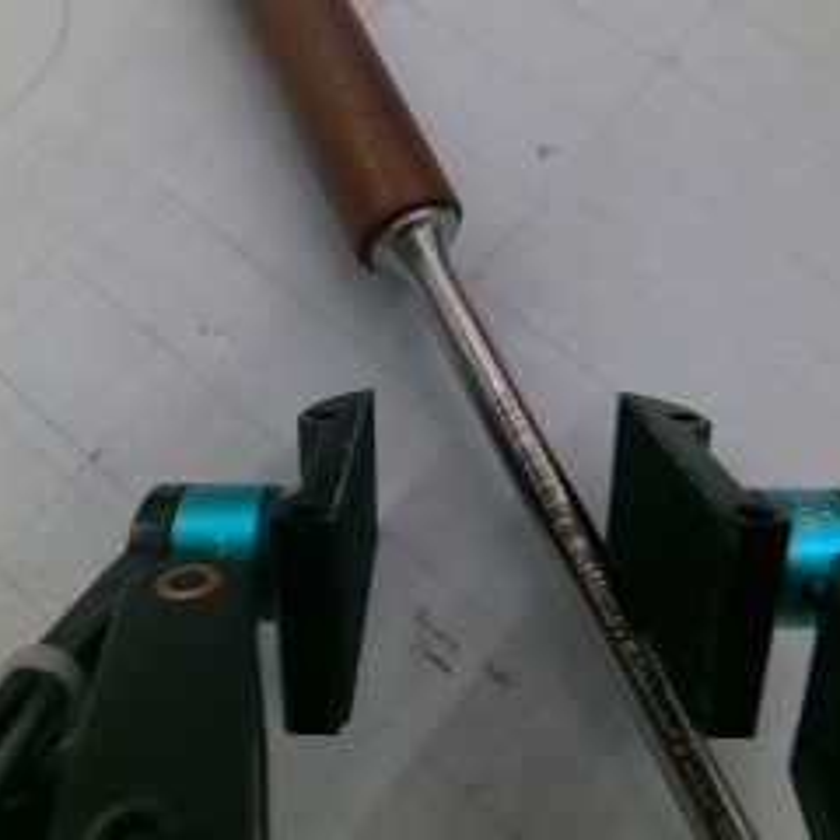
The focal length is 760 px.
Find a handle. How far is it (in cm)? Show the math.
Pixel: (358, 106)
Edges: (303, 136), (398, 91)
Size in the image = √((398 − 303)² + (136 − 91)²) = 105 px
Physical size ≈ 1.6 cm
Distance = focal length × physical size / size in the image = 760 × 1.6 / 105 = 11.6 cm
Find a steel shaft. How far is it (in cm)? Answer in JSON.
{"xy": [558, 526], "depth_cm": 8.7}
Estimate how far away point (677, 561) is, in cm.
7.7
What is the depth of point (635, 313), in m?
0.123
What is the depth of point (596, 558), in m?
0.086
